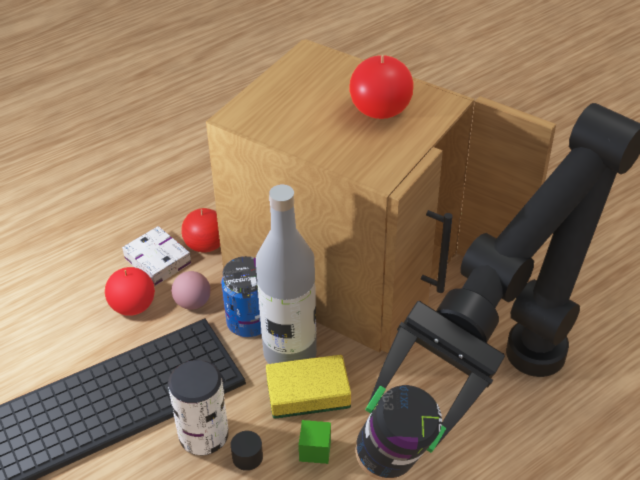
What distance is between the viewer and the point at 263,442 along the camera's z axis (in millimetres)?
1301

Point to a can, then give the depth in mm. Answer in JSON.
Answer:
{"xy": [199, 407], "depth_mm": 1212}

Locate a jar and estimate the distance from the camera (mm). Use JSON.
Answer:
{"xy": [241, 297], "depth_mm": 1364}

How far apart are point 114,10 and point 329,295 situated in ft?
3.215

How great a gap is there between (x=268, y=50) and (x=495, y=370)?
0.997m

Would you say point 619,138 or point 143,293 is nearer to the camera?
point 619,138

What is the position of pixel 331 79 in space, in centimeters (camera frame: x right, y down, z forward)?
(1.6, -22.3, 137.5)

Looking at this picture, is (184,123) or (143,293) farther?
(184,123)

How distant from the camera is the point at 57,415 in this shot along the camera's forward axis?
1316 millimetres

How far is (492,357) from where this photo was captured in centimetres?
117.2

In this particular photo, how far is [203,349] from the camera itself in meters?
1.393

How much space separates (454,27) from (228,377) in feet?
3.207

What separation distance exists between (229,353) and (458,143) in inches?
17.30

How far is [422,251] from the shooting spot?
4.428 feet

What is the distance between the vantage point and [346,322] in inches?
55.38

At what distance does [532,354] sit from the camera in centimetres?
135.6

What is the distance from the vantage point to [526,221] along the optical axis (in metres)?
1.215

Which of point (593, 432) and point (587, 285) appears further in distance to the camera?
point (587, 285)

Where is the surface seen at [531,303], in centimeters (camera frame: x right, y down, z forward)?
(28.0, 8.4, 131.3)
